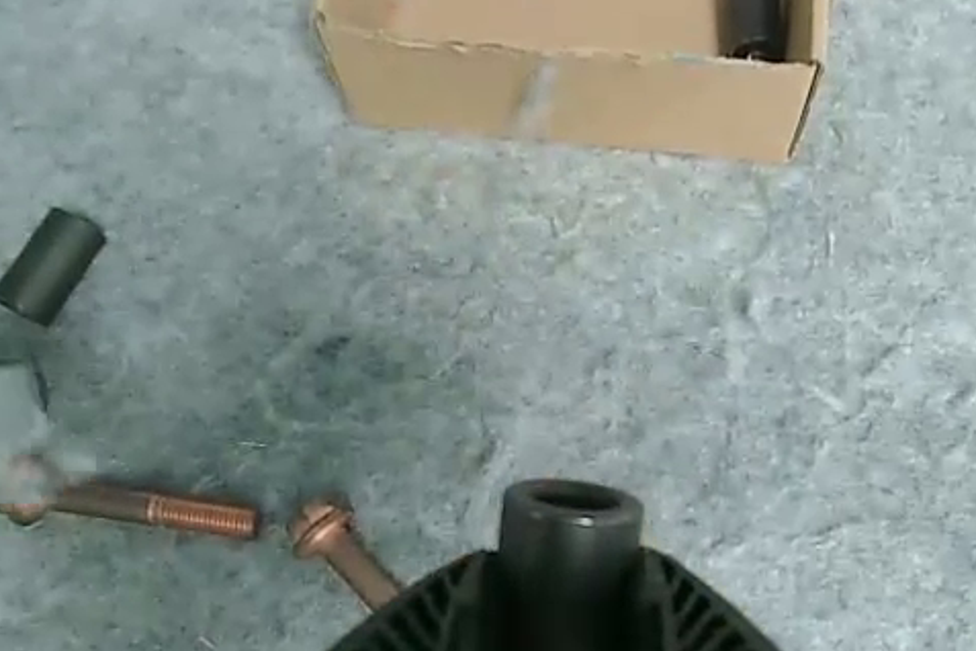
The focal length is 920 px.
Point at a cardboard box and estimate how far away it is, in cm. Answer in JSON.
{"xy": [561, 27], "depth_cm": 32.7}
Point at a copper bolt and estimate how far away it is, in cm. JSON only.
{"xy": [89, 498], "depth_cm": 27.0}
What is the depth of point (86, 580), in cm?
26.9
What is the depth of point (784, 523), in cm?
27.2
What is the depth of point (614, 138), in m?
0.307
